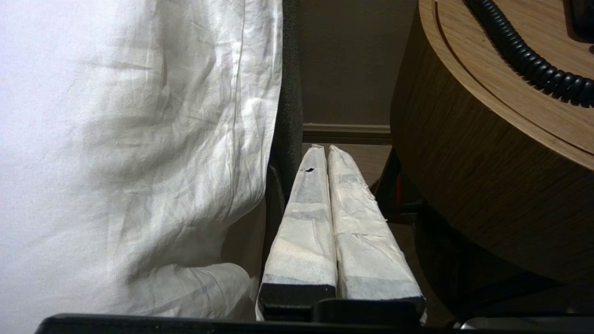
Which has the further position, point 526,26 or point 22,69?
point 526,26

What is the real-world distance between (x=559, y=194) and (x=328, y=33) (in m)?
0.54

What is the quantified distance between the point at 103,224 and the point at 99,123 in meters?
0.05

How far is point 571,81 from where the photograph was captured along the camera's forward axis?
22.4cm

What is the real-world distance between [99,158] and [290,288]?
0.434ft

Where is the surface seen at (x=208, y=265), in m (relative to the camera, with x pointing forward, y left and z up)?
(0.221, 0.066, -0.069)

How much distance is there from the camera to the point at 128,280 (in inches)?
5.81

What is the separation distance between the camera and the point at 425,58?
266mm

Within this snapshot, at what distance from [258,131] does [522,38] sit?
0.781 feet

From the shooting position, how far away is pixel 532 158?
0.21 meters

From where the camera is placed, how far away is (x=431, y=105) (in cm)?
27.5

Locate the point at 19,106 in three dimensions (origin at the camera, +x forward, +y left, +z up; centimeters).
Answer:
(14.4, 13.4, 3.1)

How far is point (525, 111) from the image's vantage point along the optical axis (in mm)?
218

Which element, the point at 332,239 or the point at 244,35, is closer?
the point at 332,239

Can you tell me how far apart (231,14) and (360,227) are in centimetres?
22.1

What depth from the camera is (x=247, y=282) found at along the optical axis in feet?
0.82

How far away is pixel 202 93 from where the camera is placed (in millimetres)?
217

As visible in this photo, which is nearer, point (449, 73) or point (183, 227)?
point (183, 227)

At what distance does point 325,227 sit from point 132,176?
0.409 ft

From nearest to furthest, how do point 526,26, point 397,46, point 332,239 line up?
point 332,239
point 526,26
point 397,46

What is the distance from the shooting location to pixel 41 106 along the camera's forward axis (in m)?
0.15

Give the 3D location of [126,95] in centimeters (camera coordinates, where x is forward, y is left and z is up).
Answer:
(16.6, 9.5, 4.1)

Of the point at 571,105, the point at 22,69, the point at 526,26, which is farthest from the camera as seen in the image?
the point at 526,26
